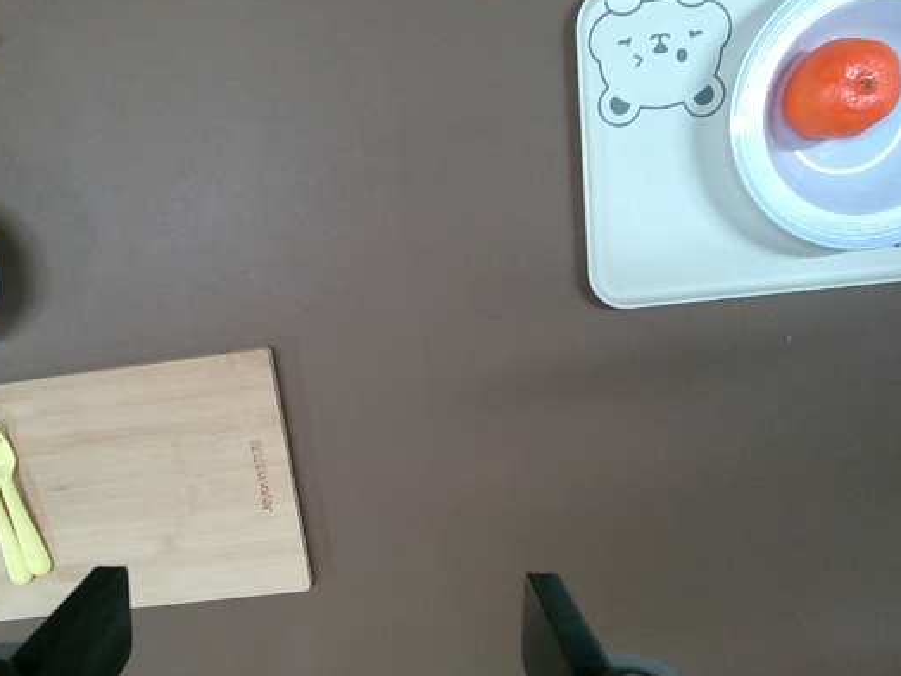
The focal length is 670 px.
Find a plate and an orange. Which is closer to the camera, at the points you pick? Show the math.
Plate: at (829, 211), depth ~ 56.6 cm
Orange: at (844, 85), depth ~ 50.1 cm
Compare the depths: 50.1 < 56.6
Answer: orange
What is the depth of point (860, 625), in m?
0.634
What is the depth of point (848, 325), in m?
0.583
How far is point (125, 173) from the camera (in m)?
0.588
